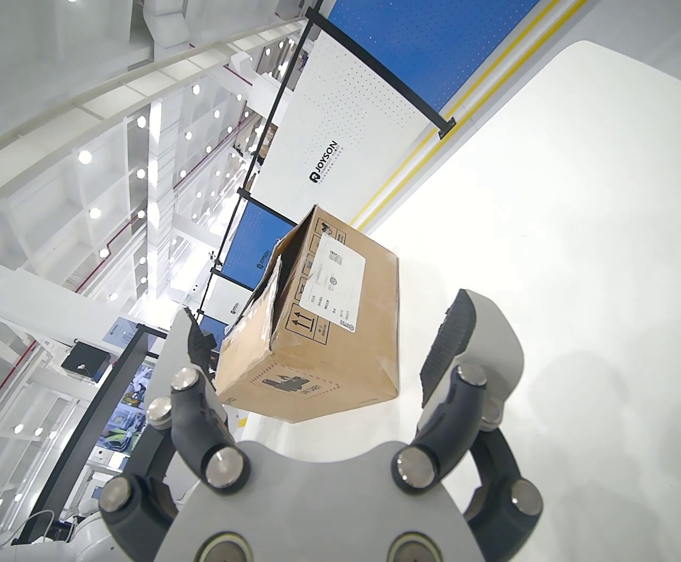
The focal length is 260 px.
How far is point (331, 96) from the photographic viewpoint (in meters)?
1.792

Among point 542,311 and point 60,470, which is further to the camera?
point 60,470

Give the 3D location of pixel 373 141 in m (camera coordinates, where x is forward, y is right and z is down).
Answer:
(2.011, 0.309, -1.187)

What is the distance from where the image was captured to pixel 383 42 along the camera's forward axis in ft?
4.945

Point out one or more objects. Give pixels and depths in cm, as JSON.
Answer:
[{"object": "box", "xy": [319, 330], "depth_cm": 28.7}]

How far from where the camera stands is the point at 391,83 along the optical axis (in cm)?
167.7

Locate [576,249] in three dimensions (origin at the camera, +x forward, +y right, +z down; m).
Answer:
(0.196, 0.194, -0.033)

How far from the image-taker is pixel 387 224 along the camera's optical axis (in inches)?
20.68

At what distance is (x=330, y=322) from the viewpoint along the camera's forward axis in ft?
0.982

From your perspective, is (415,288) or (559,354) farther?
(415,288)

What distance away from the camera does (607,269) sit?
6.78 inches

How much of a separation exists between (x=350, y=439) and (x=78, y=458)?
1.084 meters

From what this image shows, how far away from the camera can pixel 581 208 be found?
0.668 ft

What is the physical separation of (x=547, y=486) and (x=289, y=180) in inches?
99.81

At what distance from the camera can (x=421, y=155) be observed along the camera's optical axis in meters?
1.978

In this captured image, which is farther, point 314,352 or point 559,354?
point 314,352

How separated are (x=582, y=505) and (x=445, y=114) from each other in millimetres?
2282

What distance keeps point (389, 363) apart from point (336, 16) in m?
2.108
